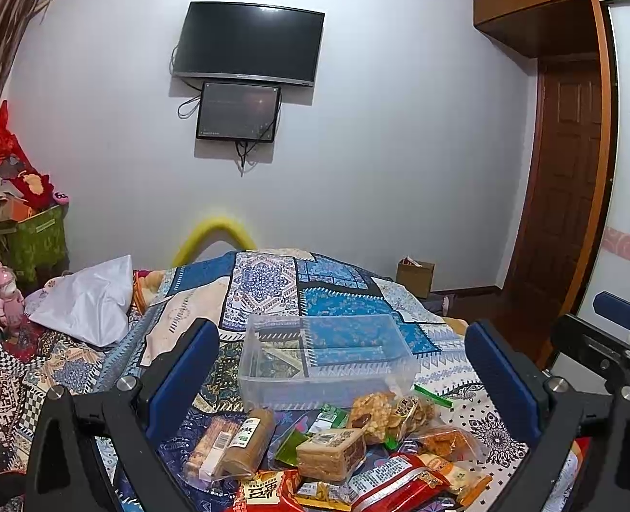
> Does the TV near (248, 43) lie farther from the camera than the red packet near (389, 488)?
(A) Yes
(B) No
A
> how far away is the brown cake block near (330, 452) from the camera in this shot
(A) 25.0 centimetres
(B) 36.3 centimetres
A
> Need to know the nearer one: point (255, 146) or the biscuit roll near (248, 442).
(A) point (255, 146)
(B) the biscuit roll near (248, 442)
B
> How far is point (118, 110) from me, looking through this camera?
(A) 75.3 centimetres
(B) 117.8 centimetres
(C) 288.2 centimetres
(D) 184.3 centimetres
B
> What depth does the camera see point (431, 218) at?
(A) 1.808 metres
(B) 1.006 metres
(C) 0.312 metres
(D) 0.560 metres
A
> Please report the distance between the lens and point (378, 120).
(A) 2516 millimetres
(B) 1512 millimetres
B
